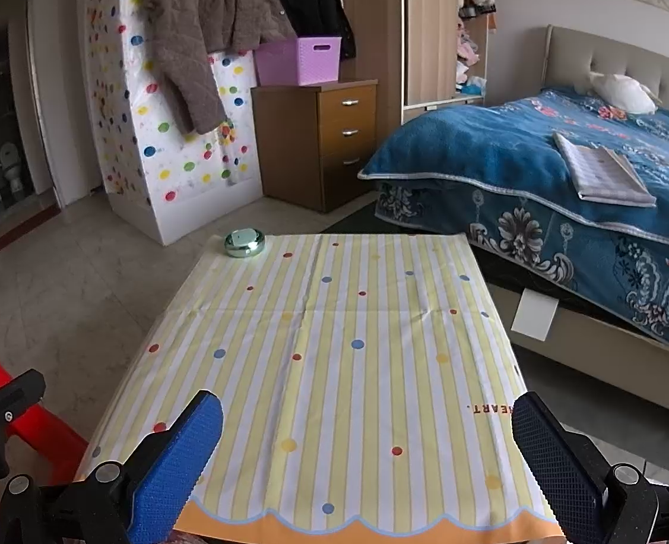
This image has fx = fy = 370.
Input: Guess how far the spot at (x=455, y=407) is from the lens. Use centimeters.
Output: About 32.3 cm.
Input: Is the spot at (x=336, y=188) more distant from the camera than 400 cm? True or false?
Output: False.
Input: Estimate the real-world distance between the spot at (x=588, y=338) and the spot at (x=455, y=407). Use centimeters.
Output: About 49.3 cm.
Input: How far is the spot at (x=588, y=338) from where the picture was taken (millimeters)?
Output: About 609 mm.
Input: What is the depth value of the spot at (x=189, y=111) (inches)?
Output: About 49.4 in.
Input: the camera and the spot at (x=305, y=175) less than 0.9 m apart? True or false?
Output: False.
